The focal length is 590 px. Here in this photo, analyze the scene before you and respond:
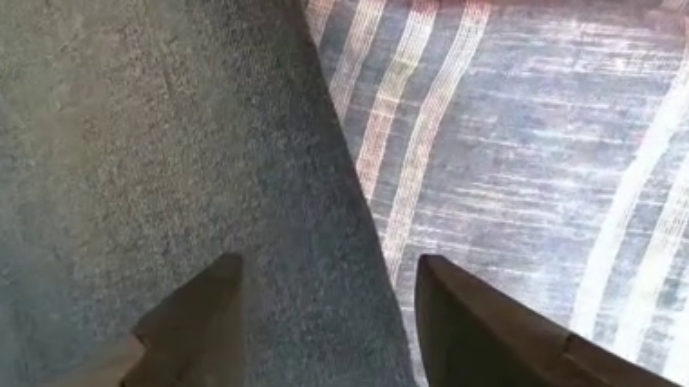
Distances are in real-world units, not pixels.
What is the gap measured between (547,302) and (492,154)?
57 mm

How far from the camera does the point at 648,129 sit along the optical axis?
0.712ft

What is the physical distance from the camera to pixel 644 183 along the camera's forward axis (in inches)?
8.64

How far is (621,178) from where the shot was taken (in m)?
0.22

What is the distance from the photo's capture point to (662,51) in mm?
215

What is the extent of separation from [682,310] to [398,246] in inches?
3.95

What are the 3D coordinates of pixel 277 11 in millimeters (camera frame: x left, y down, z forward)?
(21, -56, 178)

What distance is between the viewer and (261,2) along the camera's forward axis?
0.18 meters

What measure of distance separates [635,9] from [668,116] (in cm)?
4.0

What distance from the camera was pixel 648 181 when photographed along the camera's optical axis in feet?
0.72

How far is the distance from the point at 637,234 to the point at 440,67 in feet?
0.30

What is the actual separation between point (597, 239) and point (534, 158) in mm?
37

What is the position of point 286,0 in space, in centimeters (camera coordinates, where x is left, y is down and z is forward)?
(1.8, -5.9, 17.8)

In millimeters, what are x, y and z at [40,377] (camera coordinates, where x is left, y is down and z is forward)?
(103, 62, 187)

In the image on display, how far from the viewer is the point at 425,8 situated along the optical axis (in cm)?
19.6

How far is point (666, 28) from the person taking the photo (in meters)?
0.22

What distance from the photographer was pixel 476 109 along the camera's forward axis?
0.21m

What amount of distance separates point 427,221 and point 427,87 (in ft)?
0.16
